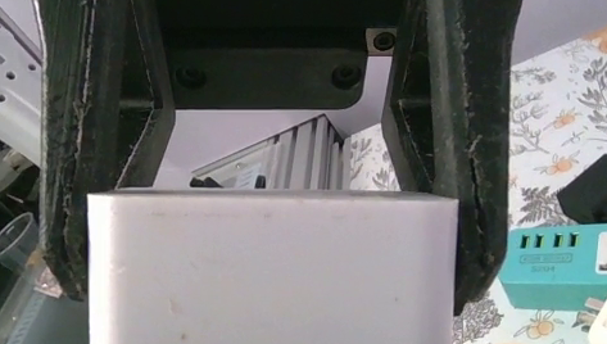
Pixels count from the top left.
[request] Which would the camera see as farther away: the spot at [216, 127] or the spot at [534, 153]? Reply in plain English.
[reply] The spot at [216, 127] lies farther out.
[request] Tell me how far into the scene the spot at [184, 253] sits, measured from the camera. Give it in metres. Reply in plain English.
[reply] I'd estimate 0.068 m.
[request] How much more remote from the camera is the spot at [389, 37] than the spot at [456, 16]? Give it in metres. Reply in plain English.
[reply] 0.055 m behind.
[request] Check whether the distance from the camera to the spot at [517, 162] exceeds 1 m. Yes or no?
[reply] No.
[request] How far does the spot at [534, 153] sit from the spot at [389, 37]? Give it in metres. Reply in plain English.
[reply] It's about 0.403 m.
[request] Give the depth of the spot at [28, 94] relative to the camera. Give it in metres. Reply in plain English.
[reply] About 0.384 m from the camera.
